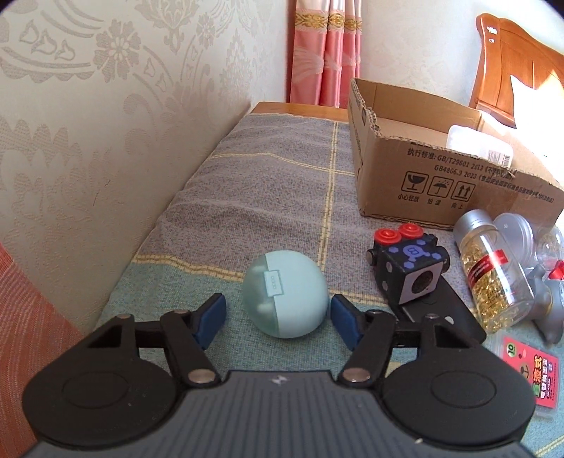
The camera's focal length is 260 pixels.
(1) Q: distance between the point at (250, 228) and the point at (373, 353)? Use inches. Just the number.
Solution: 5.9
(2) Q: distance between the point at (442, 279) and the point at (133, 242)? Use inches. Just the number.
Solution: 9.4
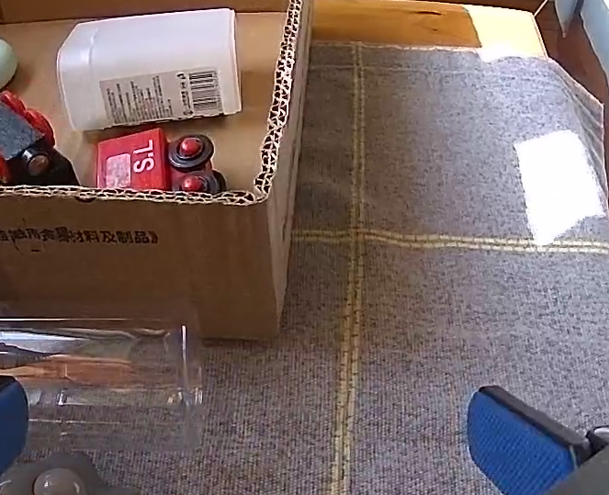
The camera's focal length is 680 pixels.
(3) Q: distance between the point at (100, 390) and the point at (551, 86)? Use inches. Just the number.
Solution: 11.9
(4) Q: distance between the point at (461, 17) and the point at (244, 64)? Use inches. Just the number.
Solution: 6.4
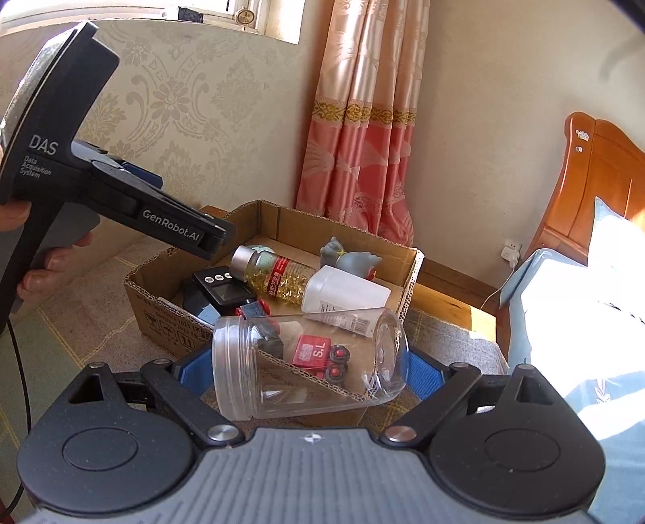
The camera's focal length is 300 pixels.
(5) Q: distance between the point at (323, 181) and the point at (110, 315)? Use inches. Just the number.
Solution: 27.8
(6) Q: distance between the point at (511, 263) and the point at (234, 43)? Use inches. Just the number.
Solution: 54.4
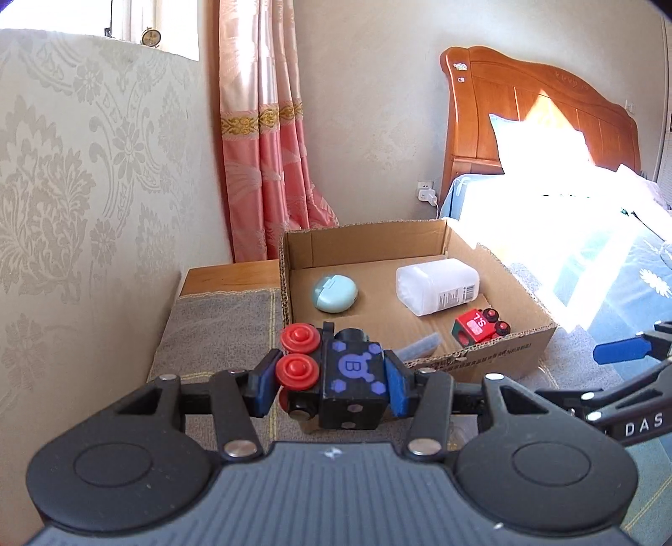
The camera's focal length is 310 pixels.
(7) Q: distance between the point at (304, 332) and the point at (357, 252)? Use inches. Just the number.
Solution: 12.1
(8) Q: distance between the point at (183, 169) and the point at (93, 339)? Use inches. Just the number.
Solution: 14.9
